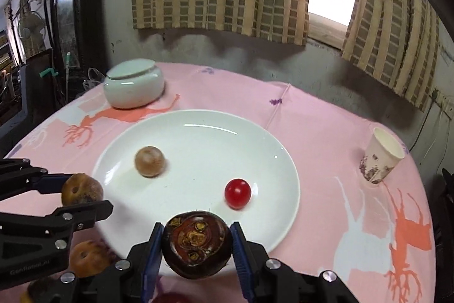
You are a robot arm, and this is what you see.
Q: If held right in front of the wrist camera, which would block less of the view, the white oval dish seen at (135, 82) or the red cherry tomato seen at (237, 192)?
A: the red cherry tomato
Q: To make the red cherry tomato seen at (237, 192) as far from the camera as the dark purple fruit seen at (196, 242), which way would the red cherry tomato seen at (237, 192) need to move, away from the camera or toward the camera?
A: toward the camera
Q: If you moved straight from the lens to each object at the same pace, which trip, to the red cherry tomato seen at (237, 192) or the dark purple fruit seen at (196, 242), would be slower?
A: the red cherry tomato
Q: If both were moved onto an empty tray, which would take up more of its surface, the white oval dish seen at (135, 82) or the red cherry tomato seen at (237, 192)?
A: the white oval dish
